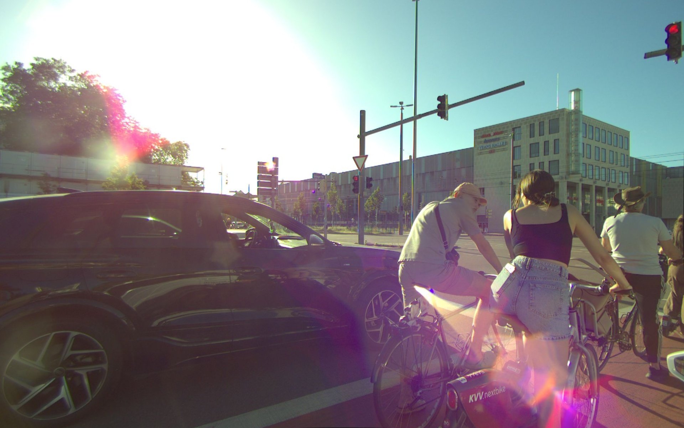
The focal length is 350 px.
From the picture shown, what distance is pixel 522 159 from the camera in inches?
2582

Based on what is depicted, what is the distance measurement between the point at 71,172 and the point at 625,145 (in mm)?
97180

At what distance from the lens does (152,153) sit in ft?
201

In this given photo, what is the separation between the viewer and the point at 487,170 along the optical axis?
233 ft

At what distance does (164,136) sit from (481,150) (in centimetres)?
6231

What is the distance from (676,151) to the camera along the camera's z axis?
26.5 m

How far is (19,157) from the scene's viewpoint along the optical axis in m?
37.4

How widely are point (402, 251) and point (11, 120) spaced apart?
6534cm

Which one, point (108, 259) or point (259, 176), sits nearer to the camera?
point (108, 259)

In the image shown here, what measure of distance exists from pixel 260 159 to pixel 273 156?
4.26ft

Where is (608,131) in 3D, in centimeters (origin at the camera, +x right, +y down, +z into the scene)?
(5240, -1615, 6972)

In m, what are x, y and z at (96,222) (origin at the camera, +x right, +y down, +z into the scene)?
(-1.94, 0.04, 2.74)

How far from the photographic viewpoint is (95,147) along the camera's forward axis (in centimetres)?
4815

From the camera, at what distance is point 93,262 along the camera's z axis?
8.18ft

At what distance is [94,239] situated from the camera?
2628 millimetres

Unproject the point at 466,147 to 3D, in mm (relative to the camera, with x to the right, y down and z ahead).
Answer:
(26238, -14312, 75508)

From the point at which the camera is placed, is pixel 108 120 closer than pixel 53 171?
No

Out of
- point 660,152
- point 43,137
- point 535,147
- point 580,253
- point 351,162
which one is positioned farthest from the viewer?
point 535,147

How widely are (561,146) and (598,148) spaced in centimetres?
1368

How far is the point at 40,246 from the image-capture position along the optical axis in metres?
2.48

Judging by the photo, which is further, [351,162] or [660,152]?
[660,152]

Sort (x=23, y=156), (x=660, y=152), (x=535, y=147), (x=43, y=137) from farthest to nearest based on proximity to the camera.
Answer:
(x=535, y=147), (x=43, y=137), (x=23, y=156), (x=660, y=152)

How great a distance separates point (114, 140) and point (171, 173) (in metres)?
16.0
